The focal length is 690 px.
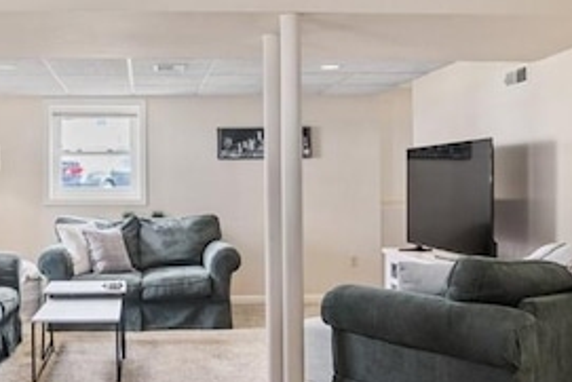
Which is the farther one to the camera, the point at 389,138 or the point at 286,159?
the point at 389,138

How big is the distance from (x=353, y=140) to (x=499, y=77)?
99.1 inches

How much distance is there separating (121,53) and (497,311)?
2334 mm

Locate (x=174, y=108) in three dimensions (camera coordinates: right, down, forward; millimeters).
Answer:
(-1159, -842, 6925)

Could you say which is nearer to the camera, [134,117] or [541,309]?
[541,309]

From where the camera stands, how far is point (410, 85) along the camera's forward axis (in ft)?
22.7

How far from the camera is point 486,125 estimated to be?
5.10m

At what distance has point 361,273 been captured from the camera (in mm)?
7310

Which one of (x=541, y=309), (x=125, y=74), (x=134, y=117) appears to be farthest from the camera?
(x=134, y=117)

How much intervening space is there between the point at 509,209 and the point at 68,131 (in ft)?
13.8

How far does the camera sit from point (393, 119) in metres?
7.44

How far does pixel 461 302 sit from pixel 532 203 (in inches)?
72.7

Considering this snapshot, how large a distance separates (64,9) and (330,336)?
208cm

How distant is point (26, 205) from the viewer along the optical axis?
21.8 ft

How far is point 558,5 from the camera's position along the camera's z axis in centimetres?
339

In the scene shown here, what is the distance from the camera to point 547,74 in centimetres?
439

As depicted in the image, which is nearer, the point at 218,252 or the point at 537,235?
the point at 537,235

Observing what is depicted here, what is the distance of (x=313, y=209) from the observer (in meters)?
7.23

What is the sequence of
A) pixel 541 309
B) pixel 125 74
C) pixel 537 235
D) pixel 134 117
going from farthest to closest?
pixel 134 117
pixel 125 74
pixel 537 235
pixel 541 309

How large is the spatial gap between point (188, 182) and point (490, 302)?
446 centimetres

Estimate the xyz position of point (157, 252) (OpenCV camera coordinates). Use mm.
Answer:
(-1185, 557, 6151)

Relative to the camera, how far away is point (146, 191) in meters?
6.85

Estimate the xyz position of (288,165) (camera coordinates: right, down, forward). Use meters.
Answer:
(-0.01, -0.12, 3.32)
